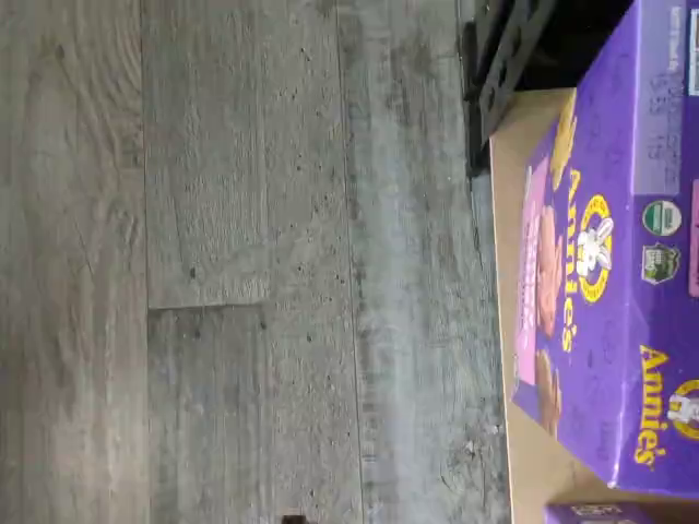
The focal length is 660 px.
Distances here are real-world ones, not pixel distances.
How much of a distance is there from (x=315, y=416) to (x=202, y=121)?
0.735 feet

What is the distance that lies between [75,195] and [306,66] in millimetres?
189

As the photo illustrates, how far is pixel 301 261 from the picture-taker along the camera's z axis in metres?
0.462

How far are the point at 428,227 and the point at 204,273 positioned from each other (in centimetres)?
16.1

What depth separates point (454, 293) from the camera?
1.495 feet

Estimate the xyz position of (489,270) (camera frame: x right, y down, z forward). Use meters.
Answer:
(0.091, -0.003, 0.457)

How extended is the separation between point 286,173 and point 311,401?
0.529ft

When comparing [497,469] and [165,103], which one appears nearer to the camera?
[497,469]

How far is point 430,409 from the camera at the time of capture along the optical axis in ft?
1.471

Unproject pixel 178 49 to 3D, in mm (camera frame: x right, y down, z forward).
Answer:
(-131, -163, 482)

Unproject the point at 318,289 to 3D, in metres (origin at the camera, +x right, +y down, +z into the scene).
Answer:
(-0.028, 0.011, 0.459)

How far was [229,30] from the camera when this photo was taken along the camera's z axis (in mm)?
482

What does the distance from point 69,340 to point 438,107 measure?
0.308 meters

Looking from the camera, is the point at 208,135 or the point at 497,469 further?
the point at 208,135

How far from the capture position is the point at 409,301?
456 millimetres

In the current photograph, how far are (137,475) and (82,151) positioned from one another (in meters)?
0.231

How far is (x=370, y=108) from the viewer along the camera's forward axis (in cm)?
47.2

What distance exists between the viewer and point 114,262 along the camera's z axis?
467 mm

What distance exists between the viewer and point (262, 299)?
0.460 metres

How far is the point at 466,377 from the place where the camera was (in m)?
0.450

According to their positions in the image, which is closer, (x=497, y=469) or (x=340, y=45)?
(x=497, y=469)
